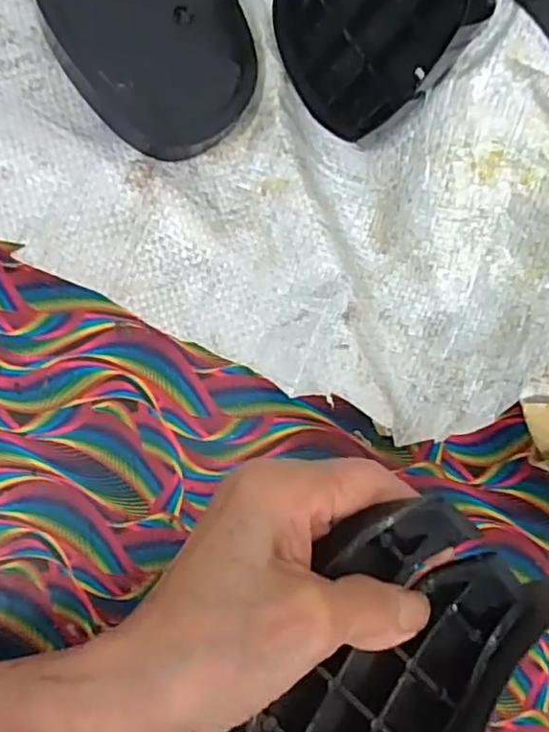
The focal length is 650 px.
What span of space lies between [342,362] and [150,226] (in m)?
0.110

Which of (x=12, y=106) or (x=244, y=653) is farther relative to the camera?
(x=12, y=106)

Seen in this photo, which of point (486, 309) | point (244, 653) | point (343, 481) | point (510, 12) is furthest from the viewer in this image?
point (486, 309)

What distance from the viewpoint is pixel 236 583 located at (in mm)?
188

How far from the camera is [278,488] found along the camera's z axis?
20.2cm

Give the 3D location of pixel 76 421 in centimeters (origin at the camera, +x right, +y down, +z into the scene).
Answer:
(-9.1, 2.6, 29.6)

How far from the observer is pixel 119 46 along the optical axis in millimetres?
303

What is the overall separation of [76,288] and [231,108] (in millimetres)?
116

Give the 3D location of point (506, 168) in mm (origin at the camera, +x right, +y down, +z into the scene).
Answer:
(99, -84, 290)

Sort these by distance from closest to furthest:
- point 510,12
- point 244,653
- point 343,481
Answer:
point 244,653 → point 343,481 → point 510,12

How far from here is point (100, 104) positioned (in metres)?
0.305

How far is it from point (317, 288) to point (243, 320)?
38 millimetres

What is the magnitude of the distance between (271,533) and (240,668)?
0.040 meters

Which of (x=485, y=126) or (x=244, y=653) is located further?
(x=485, y=126)

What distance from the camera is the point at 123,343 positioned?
30.7 centimetres

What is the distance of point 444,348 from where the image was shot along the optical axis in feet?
1.020

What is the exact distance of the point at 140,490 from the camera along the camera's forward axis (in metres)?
0.292

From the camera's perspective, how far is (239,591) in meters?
0.187

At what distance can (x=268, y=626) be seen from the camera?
18.1cm

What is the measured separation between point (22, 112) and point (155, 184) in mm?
68

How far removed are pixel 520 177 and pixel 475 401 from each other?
9.8 centimetres

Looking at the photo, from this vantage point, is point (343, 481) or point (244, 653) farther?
point (343, 481)

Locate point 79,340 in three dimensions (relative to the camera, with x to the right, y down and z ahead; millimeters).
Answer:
(-91, -11, 305)
